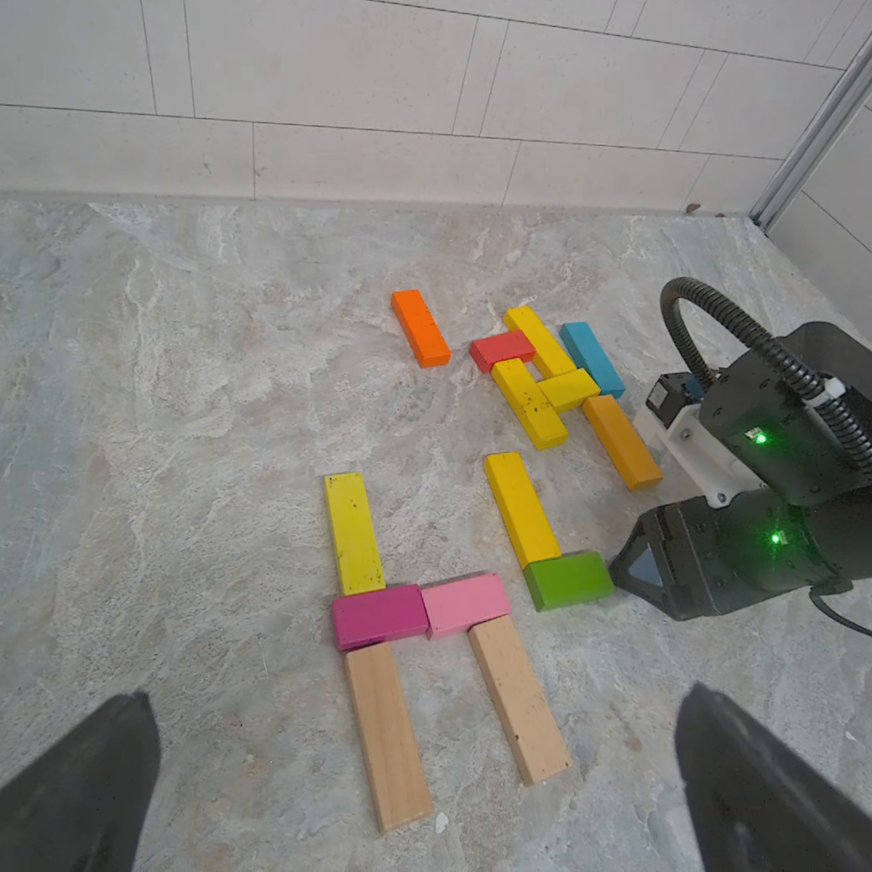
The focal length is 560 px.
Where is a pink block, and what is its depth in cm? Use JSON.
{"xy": [468, 601], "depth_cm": 38.2}
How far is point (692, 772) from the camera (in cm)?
9.0
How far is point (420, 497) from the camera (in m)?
0.430
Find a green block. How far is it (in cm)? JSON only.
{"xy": [569, 580], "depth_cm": 40.5}
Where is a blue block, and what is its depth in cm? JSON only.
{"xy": [580, 338], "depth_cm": 57.0}
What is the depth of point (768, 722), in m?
0.379
